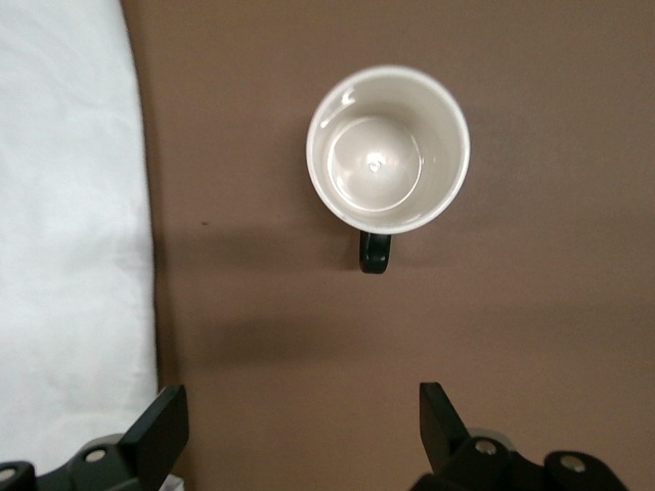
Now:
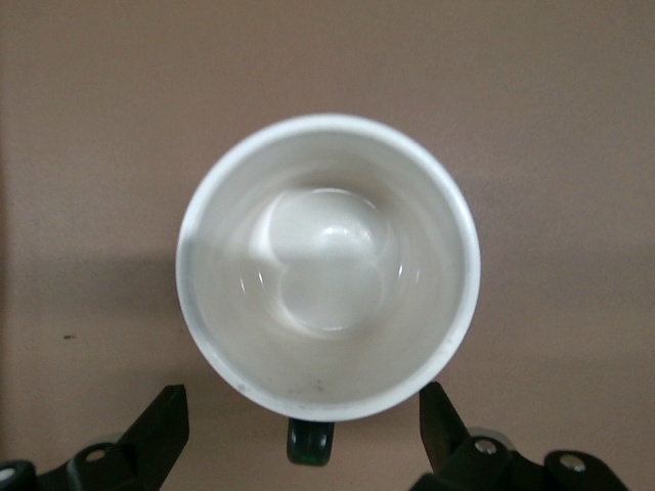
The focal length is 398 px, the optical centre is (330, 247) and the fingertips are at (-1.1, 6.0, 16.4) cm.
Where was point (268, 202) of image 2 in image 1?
[335, 127]
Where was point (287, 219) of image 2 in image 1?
[346, 139]
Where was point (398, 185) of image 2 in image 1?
[421, 110]
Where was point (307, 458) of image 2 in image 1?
[373, 266]
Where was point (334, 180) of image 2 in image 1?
[376, 111]
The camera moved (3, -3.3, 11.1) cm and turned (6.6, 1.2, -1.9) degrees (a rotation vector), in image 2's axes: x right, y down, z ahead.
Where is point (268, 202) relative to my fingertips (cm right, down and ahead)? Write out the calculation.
Match in image 1: (335, 127)
Lens distortion: small
With the camera's turn undone = (335, 127) rotated by (-6.6, -1.2, 1.9) degrees = (330, 176)
Disparity in x = 330 - 268 = 62 px
Pixels from centre = 330 - 330 = 0 px
Depth = (focal length · move right - pixels from centre · move ahead) / disparity = (398 · 3 - 0 · 11.1) / 62 = (1194 - 0) / 62 = 1194 / 62 = 19.3 cm
Right of the camera = (x - centre x) · depth / focal length = (268 - 330) · 19.3 / 398 = -3.0 cm
Down from the camera = (y - centre y) · depth / focal length = (202 - 247) · 19.3 / 398 = -2.2 cm
Offset = (right, down, depth) - fingertips = (-3.0, -2.2, 19.3) - (-1.1, 6.0, 16.4) = (-1.9, -8.2, 2.9) cm
Between the fingers? no
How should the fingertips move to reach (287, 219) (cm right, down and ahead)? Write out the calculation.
Match in image 1: (346, 139)
Lens distortion: small
With the camera's turn undone = (346, 139) rotated by (-6.6, -1.2, 1.9) degrees = (340, 187)
Disparity in x = 340 - 287 = 53 px
Pixels from centre = 340 - 330 = 10 px
Depth = (focal length · move right - pixels from centre · move ahead) / disparity = (398 · 3 - 10 · 11.1) / 53 = (1194 - 111) / 53 = 1083 / 53 = 20.4 cm
Right of the camera = (x - centre x) · depth / focal length = (287 - 330) · 20.4 / 398 = -2.2 cm
Down from the camera = (y - centre y) · depth / focal length = (219 - 247) · 20.4 / 398 = -1.4 cm
Offset = (right, down, depth) - fingertips = (-2.2, -1.4, 20.4) - (-1.1, 6.0, 16.4) = (-1.1, -7.4, 4.0) cm
Between the fingers? no
